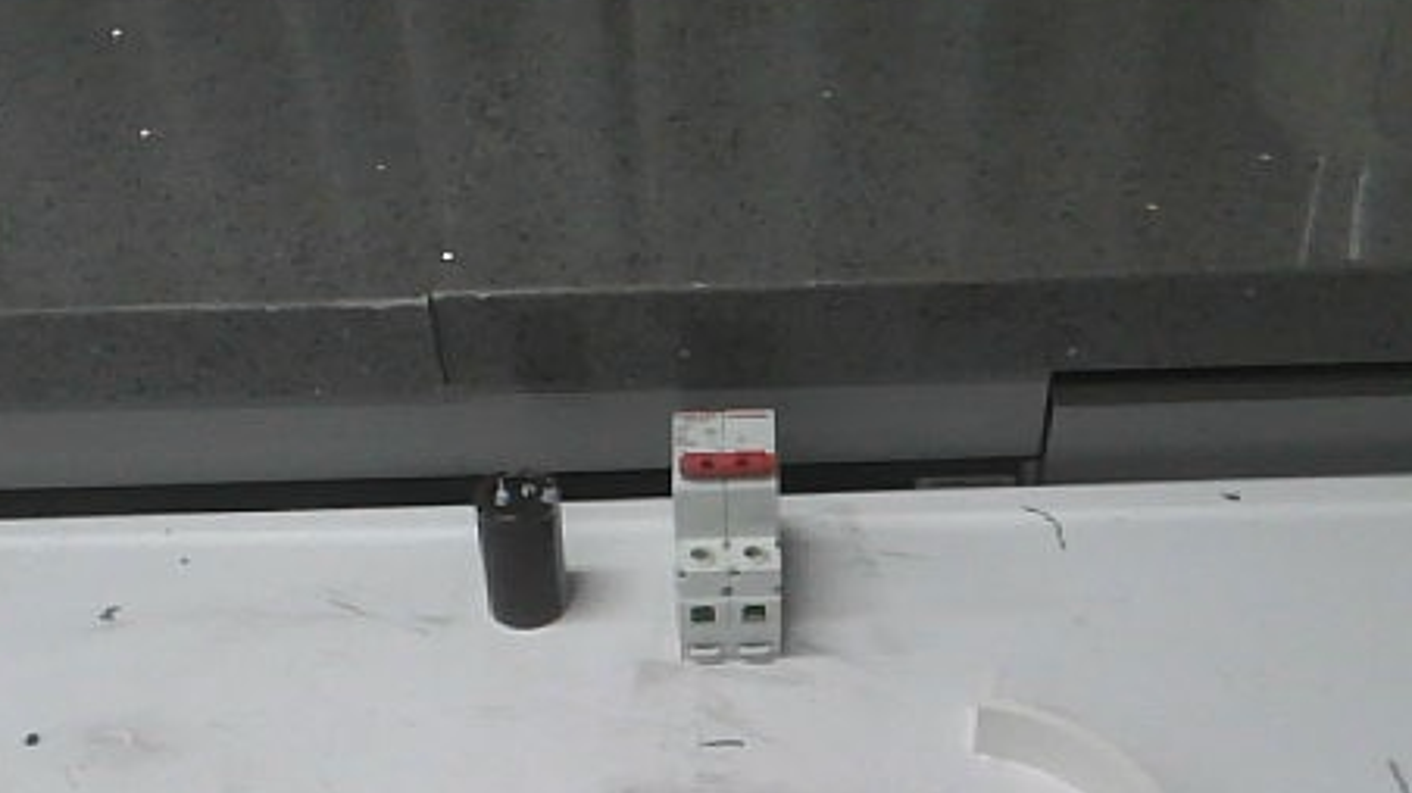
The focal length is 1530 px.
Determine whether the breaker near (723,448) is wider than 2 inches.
Nope.
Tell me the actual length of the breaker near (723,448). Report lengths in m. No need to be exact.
0.08 metres.
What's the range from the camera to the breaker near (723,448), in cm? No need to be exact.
51 centimetres.
